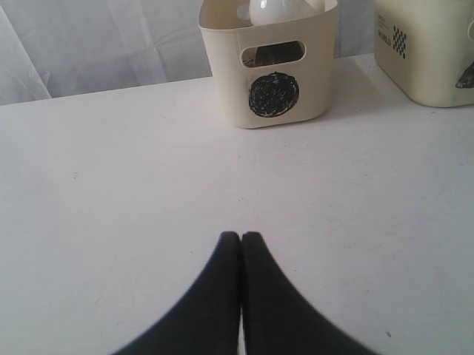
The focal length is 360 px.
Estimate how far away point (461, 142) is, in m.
0.424
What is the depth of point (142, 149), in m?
0.518
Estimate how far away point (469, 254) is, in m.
0.297
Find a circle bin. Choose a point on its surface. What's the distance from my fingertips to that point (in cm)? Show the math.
Where the fingertips would meet: pixel (241, 258), depth ≈ 12.0 cm
Circle bin: pixel (272, 69), depth ≈ 45.0 cm
Ahead = object depth - fingertip depth = 45.0 - 12.0 = 33.0 cm
Right of the fingertips ≈ 4.3 cm
Down from the fingertips ≈ -14.5 cm
Straight-line distance = √(ahead² + right² + down²) = √(33.0² + 4.3² + (-14.5)²) = 36.3 cm
